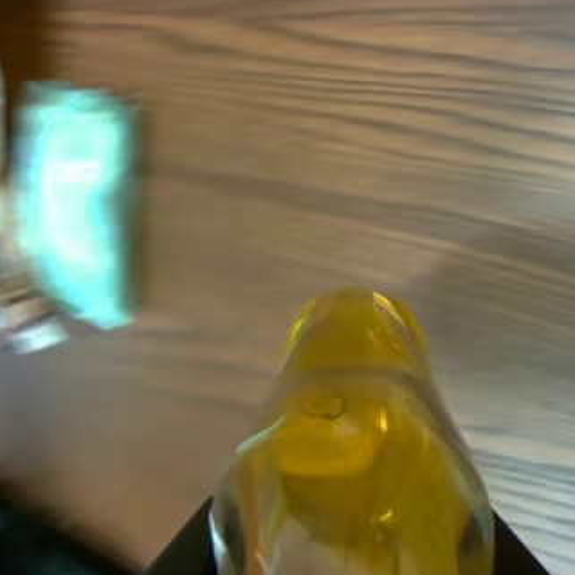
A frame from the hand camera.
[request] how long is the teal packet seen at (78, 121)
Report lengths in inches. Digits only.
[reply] 5.1
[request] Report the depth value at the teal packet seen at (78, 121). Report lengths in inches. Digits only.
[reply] 12.3
